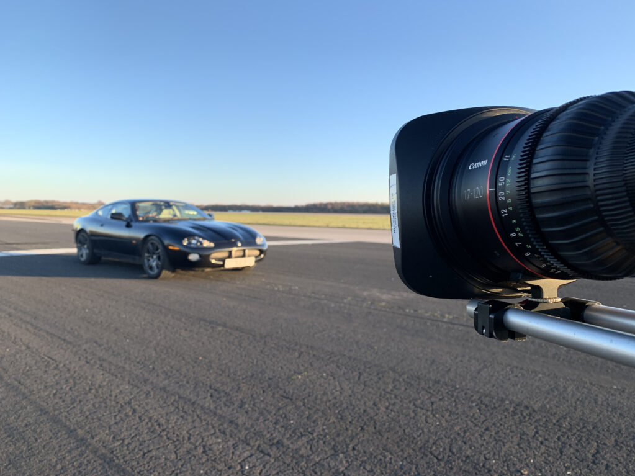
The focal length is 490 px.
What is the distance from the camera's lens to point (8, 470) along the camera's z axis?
2.10m

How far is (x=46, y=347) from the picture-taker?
3.84 m

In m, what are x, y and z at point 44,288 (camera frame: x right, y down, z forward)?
(-3.56, 0.66, 6.42)

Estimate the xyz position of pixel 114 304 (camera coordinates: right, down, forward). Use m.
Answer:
(-2.26, 0.74, 5.47)

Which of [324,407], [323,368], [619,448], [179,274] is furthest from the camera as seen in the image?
[179,274]

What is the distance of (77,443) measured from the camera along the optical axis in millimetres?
2332

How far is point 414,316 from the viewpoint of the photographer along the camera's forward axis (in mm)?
4991

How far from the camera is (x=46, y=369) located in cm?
334

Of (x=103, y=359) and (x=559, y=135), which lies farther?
(x=103, y=359)

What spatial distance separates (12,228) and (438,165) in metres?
23.3

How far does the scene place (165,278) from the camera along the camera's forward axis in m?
7.23

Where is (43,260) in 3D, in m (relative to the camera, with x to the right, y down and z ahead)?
(-5.19, 0.42, 9.33)

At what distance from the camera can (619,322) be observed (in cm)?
117

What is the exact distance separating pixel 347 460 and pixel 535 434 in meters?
0.97

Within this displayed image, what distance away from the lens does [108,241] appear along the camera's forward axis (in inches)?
327

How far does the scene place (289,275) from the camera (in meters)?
7.70

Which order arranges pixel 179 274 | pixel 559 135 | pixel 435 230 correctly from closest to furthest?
pixel 559 135
pixel 435 230
pixel 179 274

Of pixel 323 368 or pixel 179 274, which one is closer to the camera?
pixel 323 368

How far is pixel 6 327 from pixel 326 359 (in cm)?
300

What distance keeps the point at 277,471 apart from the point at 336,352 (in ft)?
5.56

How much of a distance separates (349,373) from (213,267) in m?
4.18

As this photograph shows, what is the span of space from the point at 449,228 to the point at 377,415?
1639 mm
